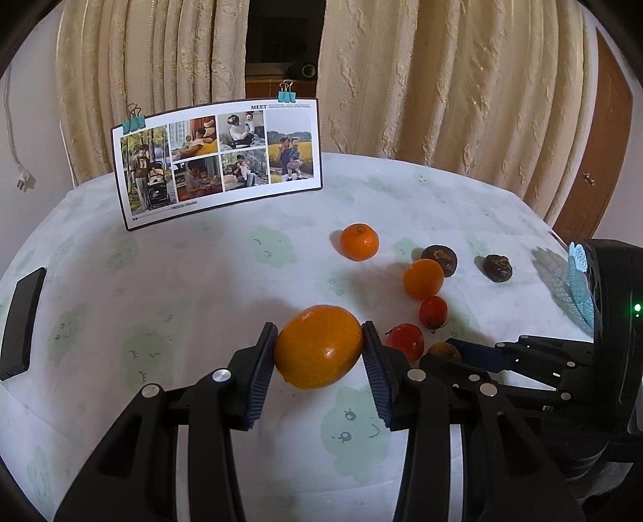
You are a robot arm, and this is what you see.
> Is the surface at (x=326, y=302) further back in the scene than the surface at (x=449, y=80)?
no
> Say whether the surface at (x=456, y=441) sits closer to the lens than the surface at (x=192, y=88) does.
yes
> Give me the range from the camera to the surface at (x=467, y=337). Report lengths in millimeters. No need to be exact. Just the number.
191
